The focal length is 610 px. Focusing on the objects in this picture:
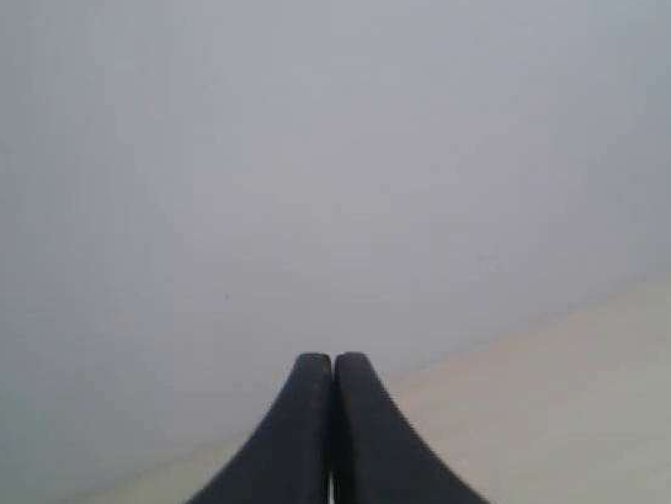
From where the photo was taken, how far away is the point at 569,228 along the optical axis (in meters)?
0.67

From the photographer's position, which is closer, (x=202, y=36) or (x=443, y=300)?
(x=202, y=36)

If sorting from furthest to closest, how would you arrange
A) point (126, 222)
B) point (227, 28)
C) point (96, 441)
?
point (96, 441)
point (126, 222)
point (227, 28)

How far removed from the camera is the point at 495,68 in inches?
24.06

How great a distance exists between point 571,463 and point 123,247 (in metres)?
0.50

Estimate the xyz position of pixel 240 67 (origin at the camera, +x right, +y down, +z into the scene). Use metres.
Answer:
(-0.097, -0.190, 0.617)

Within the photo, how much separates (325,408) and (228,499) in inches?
1.09

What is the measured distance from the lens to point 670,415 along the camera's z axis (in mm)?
487

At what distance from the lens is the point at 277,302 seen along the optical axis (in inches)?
27.77

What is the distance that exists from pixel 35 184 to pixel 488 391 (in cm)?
53.4

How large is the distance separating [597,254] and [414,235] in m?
0.20

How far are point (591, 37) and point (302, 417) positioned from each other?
2.023 feet

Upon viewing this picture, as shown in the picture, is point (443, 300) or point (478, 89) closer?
point (478, 89)

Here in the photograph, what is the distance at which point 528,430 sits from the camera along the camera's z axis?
54.1cm

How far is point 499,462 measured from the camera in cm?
51.8

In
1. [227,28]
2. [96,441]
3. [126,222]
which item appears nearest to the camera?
[227,28]

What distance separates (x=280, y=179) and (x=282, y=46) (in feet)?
0.45

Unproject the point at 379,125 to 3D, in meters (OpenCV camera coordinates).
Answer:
(0.047, -0.134, 0.634)

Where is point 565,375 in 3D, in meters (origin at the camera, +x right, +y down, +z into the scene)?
(0.221, 0.118, 0.595)

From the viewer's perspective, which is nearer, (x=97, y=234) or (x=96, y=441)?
(x=97, y=234)

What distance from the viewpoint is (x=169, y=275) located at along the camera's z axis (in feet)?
2.29

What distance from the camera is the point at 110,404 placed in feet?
2.48

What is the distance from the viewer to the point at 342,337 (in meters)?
0.72
